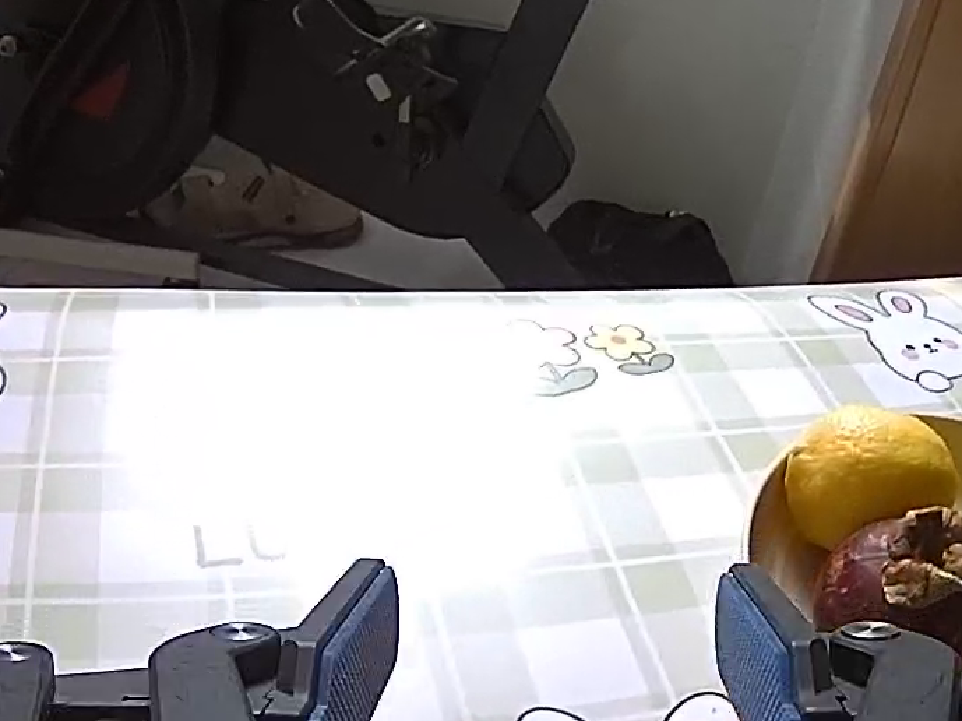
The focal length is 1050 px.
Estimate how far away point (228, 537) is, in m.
0.327
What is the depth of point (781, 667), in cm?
10.8
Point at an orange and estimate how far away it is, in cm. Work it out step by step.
Position in the image: (863, 463)
Edges: (786, 496), (943, 439)
Size in pixels = √((943 - 786)² + (496 - 439)²) = 167 px
True size ≈ 5.8 cm
Depth = focal length × true size / size in pixels = 1050 × 5.8 / 167 = 36.5 cm
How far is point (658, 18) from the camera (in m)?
1.273
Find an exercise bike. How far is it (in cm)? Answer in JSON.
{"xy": [119, 52], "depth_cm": 104.8}
